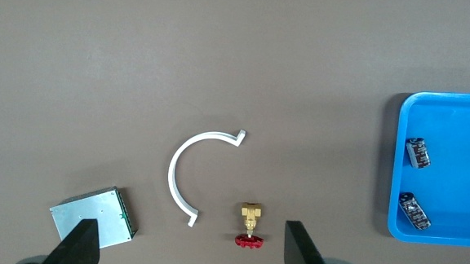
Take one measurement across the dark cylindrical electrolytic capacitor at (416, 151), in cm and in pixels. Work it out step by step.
True size ≈ 5.1 cm
Endpoints: (413, 137), (421, 167)
Size in pixels = √((421 − 413)² + (167 − 137)²) = 31 px
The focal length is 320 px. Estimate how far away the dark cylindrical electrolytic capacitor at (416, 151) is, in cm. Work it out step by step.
Depth = focal length × true size / size in pixels = 320 × 5.1 / 31 = 52.6 cm
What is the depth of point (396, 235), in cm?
54.5
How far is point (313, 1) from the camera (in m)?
0.541
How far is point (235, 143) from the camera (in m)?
0.551
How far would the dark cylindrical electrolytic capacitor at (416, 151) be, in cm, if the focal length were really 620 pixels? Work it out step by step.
Depth = focal length × true size / size in pixels = 620 × 5.1 / 31 = 102.0 cm
